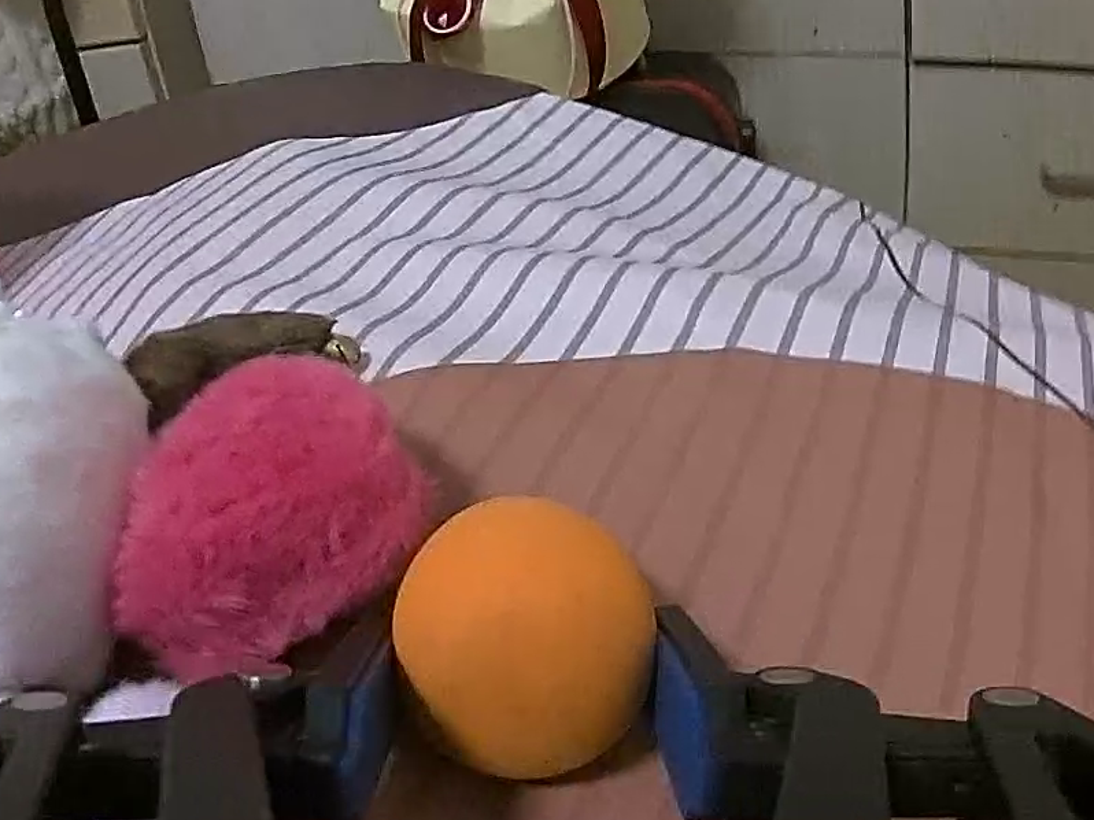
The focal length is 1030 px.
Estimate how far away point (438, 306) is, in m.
0.268
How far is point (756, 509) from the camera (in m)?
0.195
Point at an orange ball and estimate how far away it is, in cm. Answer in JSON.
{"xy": [524, 627], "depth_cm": 12.6}
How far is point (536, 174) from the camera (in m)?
0.352
